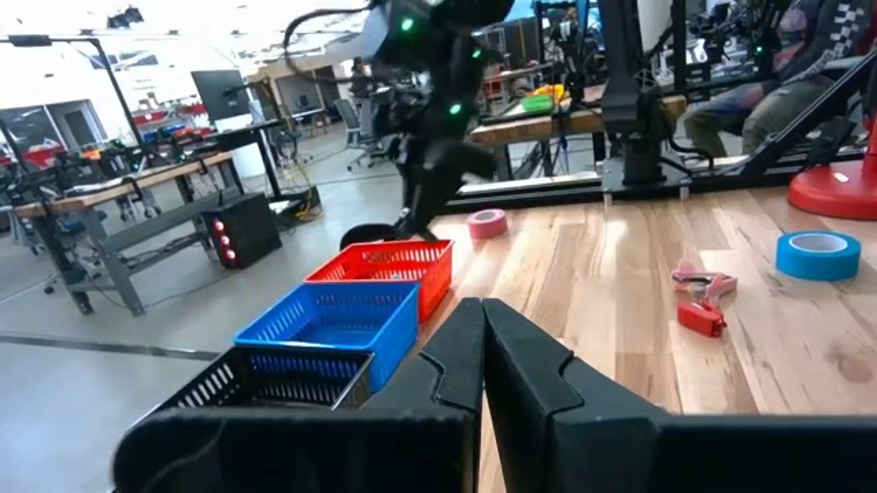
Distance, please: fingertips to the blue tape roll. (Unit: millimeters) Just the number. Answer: 434
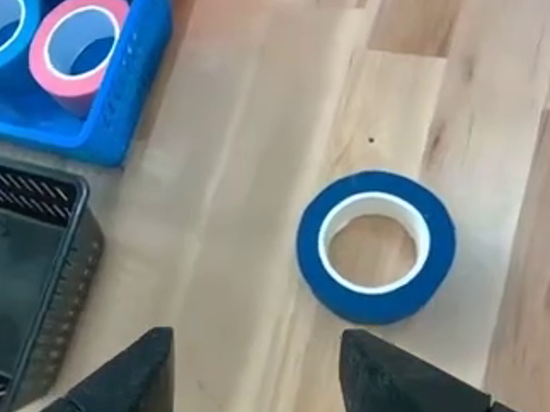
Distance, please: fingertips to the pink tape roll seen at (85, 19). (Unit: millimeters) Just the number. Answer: 246
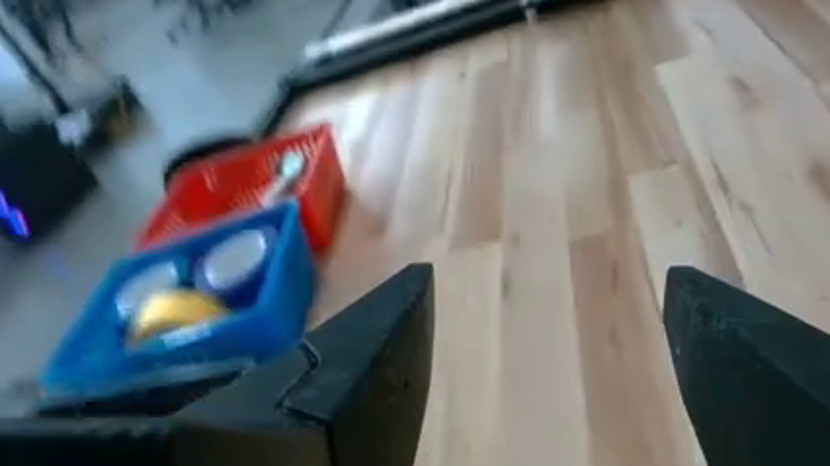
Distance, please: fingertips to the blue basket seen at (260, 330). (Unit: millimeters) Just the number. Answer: 295
